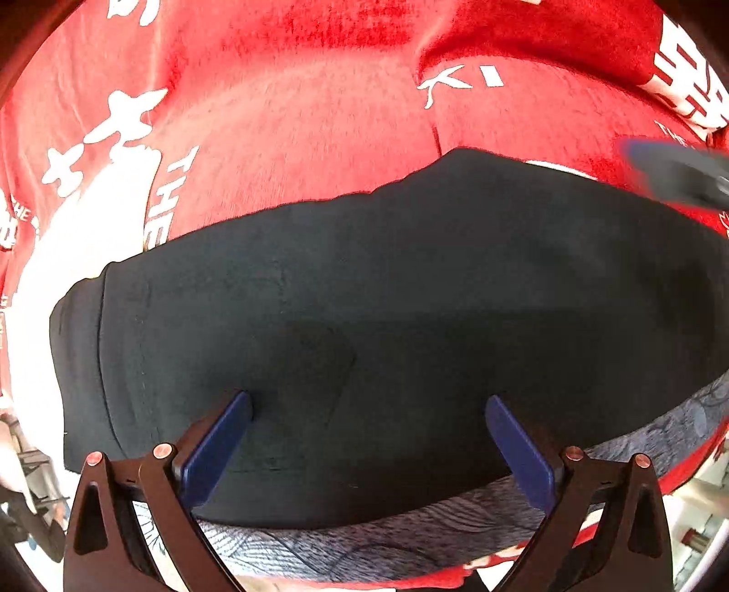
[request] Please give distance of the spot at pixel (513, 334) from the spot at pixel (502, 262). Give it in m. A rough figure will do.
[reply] 0.04 m
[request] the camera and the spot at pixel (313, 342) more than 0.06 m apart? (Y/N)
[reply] Y
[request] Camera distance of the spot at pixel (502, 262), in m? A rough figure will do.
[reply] 0.14 m
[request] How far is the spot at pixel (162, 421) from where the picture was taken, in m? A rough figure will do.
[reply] 0.13 m
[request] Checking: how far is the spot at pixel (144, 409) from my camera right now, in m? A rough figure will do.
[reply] 0.13 m
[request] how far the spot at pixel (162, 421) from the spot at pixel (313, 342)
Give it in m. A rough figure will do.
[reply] 0.11 m
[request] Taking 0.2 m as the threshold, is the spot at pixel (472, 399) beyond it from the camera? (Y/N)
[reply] N
